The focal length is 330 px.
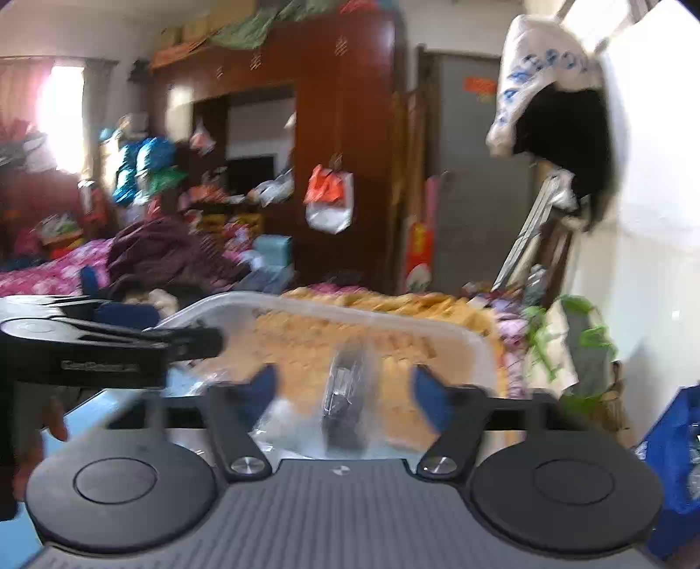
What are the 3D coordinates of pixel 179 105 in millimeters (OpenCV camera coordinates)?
(-1709, -1912, 2605)

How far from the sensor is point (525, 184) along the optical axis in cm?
217.0

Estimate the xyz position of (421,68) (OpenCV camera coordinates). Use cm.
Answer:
(63.4, -191.9, 225.0)

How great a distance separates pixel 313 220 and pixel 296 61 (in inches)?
52.97

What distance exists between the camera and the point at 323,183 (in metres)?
2.32

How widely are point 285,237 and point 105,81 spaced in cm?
295.8

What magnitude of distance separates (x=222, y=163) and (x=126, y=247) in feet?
7.37

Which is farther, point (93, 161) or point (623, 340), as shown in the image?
point (93, 161)

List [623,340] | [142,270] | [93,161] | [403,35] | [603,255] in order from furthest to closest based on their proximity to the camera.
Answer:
[93,161] > [403,35] > [142,270] > [603,255] > [623,340]

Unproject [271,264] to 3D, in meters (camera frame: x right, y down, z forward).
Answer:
(-0.610, -0.234, 2.578)

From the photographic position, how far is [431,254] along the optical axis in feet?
8.26

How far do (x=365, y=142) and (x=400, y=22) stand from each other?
1.19 metres

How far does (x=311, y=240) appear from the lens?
100.69 inches

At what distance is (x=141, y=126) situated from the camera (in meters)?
2.73

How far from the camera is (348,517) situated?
0.146ft

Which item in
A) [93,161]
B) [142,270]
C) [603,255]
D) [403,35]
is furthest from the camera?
[93,161]

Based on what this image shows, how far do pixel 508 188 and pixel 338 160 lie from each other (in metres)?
1.33

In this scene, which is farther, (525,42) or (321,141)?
(321,141)

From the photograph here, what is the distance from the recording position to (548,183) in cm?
139.6

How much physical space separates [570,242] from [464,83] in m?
1.65

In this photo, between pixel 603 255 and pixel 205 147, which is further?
pixel 205 147

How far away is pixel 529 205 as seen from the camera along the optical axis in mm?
2213

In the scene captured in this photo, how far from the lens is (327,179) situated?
230.2cm
